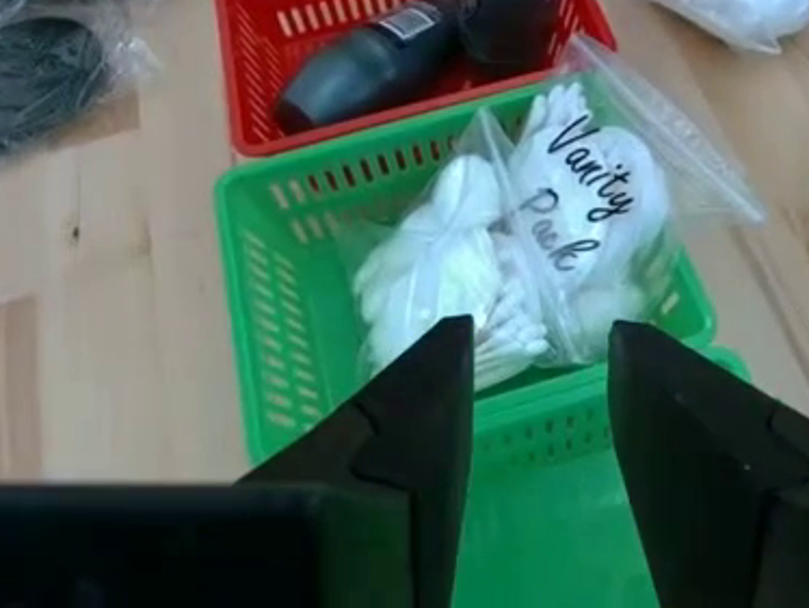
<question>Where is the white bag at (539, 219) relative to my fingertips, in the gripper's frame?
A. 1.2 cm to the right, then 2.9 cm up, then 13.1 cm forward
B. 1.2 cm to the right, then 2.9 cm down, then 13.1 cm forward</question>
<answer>B</answer>
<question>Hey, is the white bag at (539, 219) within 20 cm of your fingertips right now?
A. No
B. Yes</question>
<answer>B</answer>
